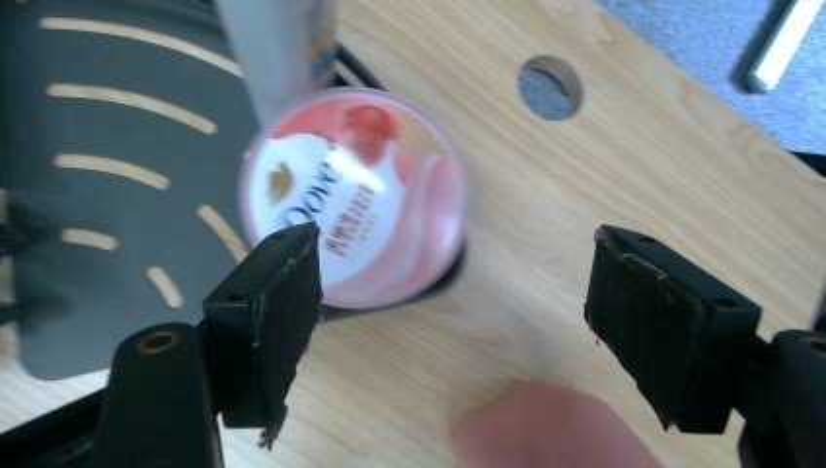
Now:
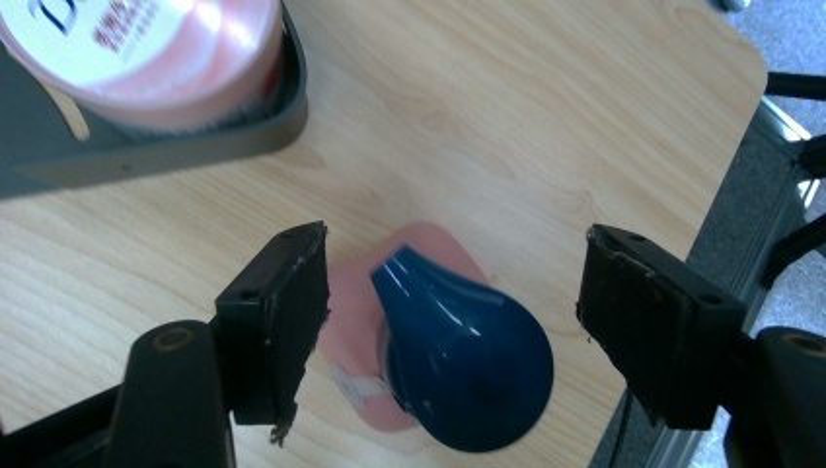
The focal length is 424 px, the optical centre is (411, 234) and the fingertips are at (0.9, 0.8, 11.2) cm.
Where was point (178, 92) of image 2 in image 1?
[390, 290]
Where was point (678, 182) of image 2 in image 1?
[775, 319]
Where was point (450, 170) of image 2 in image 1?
[567, 311]
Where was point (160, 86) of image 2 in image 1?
[376, 286]
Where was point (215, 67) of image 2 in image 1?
[420, 265]
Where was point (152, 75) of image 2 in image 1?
[370, 276]
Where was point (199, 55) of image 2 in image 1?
[408, 256]
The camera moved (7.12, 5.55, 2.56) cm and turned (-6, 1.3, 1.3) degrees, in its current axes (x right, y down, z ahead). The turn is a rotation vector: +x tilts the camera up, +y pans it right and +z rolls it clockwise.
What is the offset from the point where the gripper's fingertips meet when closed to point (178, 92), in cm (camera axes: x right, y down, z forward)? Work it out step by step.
In image 1: (390, 290)
Lens distortion: small
Without the rotation = (390, 290) rotated by (6, -1.3, -1.3) degrees = (381, 246)
Disparity in x = 381 - 178 = 203 px
Pixels from centre = 381 - 411 = -30 px
Depth = (focal length * move right - pixels from centre * move ahead) / disparity = (424 * 7.12 - (-30) * 2.56) / 203 = (3018.88 - (-76.8)) / 203 = 3095.68 / 203 = 15.2 cm
Right of the camera = (x - centre x) * depth / focal length = (178 - 411) * 15.2 / 424 = -8.4 cm
Down from the camera = (y - centre y) * depth / focal length = (92 - 234) * 15.2 / 424 = -5.1 cm
Offset = (right, down, depth) - fingertips = (-8.4, -5.1, 15.2) - (0.9, 0.8, 11.2) = (-9.3, -5.9, 4.0) cm
Would closing now pinch that exact spot? no
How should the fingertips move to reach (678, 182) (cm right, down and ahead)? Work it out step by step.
In image 1: (775, 319)
Lens distortion: small
Without the rotation = (775, 319) rotated by (6, -1.3, -1.3) degrees = (755, 265)
Disparity in y = 265 - 182 = 83 px
Pixels from centre = 265 - 234 = 31 px
Depth = (focal length * move down - pixels from centre * move ahead) / disparity = (424 * 5.55 - 31 * 2.56) / 83 = (2353.2 - 79.36) / 83 = 2273.84 / 83 = 27.4 cm
Right of the camera ≈ 17.5 cm
Down from the camera ≈ -3.4 cm
Offset = (right, down, depth) - fingertips = (17.5, -3.4, 27.4) - (0.9, 0.8, 11.2) = (16.6, -4.2, 16.2) cm
Would closing now pinch that exact spot? no
